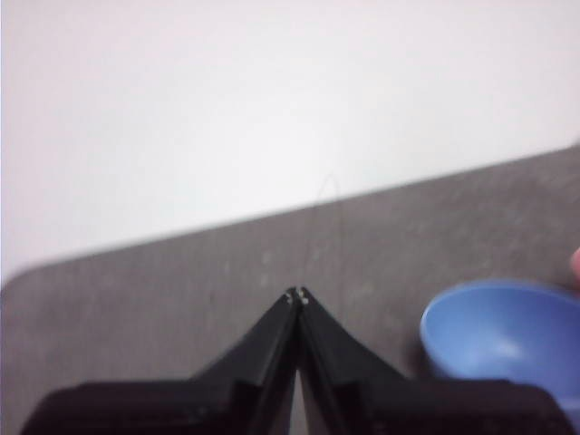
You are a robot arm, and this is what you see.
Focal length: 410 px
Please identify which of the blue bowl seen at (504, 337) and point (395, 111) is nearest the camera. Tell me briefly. Closer: the blue bowl seen at (504, 337)
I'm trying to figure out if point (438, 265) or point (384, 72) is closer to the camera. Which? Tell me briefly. Point (438, 265) is nearer.
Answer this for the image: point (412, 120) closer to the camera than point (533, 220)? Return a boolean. false
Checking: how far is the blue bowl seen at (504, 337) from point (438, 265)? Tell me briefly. About 18.8cm apart.
